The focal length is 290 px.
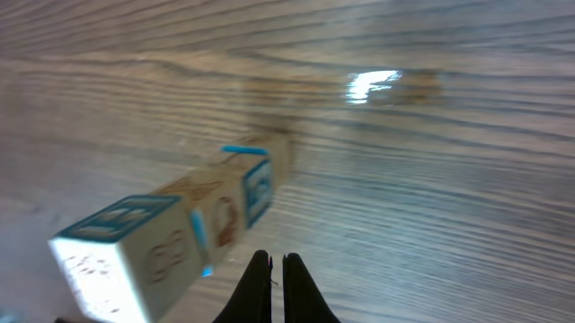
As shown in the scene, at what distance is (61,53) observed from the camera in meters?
0.232

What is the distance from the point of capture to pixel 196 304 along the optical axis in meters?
0.282

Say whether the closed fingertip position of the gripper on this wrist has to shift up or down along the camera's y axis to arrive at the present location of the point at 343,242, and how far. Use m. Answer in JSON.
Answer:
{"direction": "down", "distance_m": 0.020}

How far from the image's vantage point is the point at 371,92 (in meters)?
0.153

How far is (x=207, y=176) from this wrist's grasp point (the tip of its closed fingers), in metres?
0.055

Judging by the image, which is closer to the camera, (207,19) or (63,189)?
(207,19)

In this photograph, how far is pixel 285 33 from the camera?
15.9 centimetres

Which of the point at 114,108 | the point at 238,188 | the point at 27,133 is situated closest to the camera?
the point at 238,188

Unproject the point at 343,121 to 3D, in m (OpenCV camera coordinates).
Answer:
(0.033, -0.022, 0.164)

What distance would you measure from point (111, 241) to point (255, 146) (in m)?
0.092

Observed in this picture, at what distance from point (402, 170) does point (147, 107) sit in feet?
0.597

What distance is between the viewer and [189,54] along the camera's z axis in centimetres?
18.7

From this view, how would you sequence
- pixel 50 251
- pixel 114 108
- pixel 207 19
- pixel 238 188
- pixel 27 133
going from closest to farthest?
pixel 238 188, pixel 207 19, pixel 114 108, pixel 27 133, pixel 50 251

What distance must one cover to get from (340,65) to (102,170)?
23.1 centimetres

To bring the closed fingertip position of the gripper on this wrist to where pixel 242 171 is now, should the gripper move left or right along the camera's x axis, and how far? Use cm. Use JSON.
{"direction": "left", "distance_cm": 1.9}

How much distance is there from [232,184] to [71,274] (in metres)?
0.061

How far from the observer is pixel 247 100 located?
183mm

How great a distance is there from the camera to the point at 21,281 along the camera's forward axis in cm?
43.5

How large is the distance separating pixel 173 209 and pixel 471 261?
0.536ft

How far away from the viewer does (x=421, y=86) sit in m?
0.143

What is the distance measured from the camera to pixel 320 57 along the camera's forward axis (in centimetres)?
15.7

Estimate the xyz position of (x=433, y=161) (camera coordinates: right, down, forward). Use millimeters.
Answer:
(78, 0, 153)

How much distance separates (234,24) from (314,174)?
0.101 m

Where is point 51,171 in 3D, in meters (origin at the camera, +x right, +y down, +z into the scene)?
(-0.241, 0.012, 0.298)

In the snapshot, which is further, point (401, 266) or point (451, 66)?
point (401, 266)

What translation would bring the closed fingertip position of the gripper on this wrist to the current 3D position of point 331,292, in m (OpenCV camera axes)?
(0.034, 0.062, 0.117)
